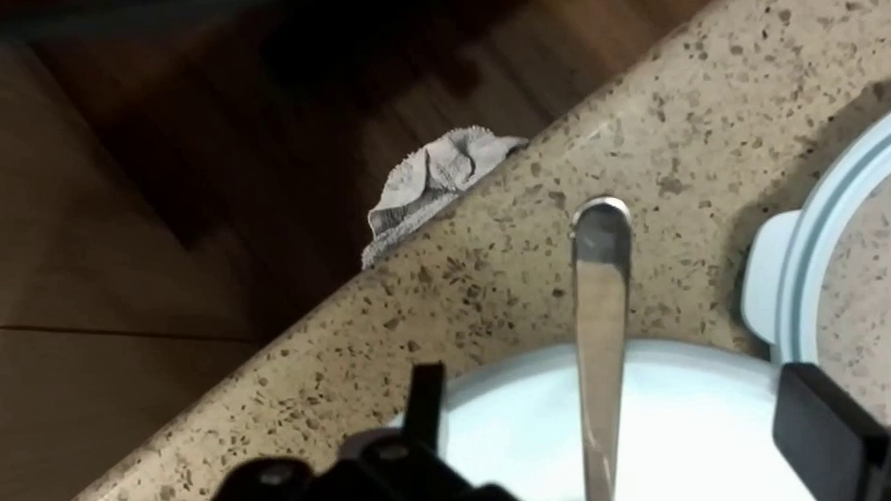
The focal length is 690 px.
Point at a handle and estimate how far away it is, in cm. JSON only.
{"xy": [770, 244], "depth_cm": 23.6}
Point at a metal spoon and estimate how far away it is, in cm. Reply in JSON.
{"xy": [600, 448], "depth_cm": 16.7}
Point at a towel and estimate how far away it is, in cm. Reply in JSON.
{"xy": [438, 172], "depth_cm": 33.8}
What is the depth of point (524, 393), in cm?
17.7
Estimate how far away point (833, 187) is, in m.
0.238
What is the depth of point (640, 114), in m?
0.251
